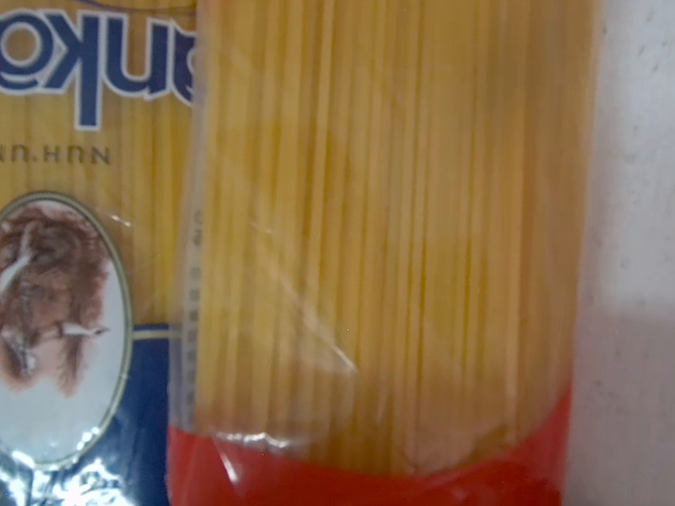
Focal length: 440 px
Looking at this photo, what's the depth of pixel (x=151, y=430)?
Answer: 4.0 inches
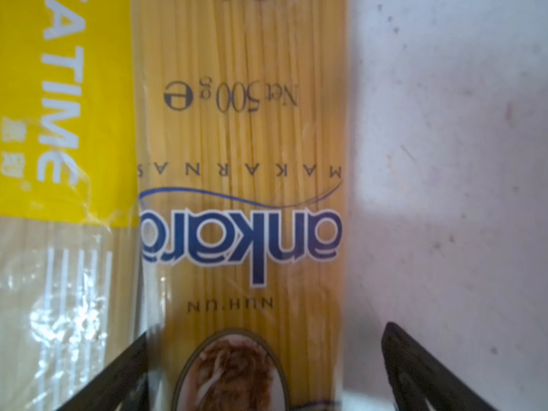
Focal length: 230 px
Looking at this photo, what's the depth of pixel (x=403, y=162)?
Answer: 3.9 inches
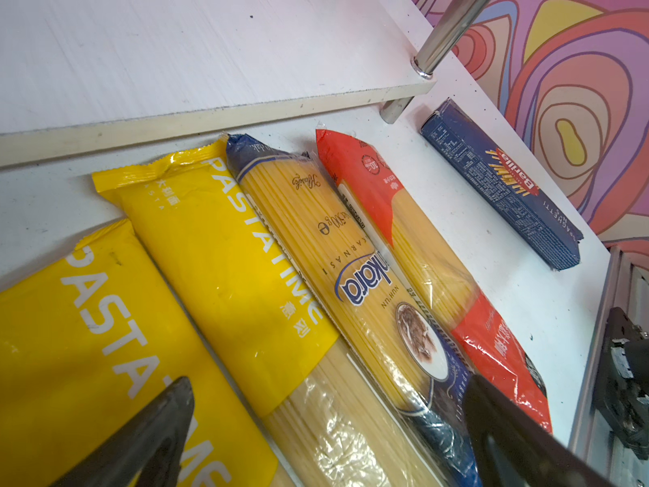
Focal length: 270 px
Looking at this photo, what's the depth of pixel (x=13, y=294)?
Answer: 4.7 inches
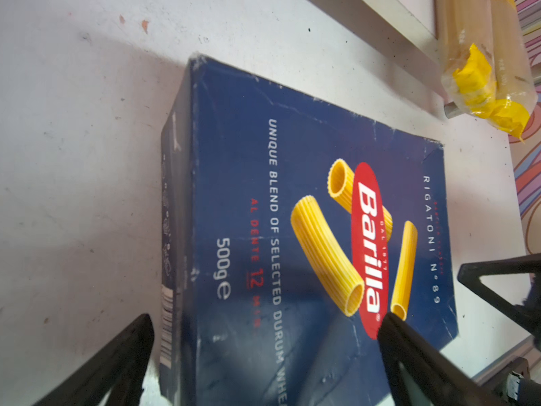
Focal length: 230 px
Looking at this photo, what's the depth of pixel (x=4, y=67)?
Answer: 4.1 inches
